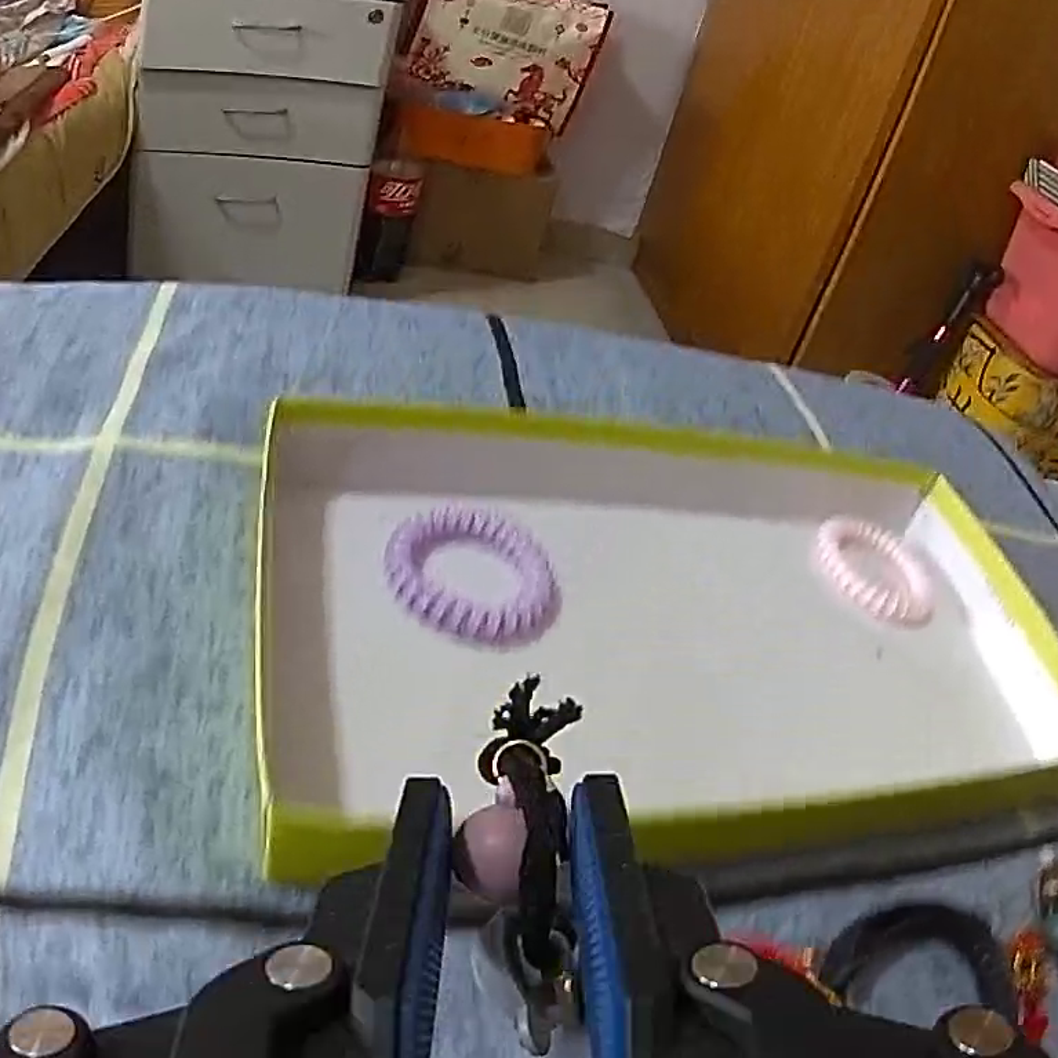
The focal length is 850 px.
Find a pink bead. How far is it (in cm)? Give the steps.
Location: (491, 839)
Opposite edges: (483, 896), (496, 804)
Size in the image = √((496 - 483)² + (896 - 804)²) = 93 px
Real size ≈ 1.4 cm
Depth = focal length × real size / size in the image = 850 × 1.4 / 93 = 12.8 cm
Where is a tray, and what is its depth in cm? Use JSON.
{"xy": [752, 715], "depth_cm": 25.2}
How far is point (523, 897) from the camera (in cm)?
11.6
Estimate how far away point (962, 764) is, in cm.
25.9
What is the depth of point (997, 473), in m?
0.42
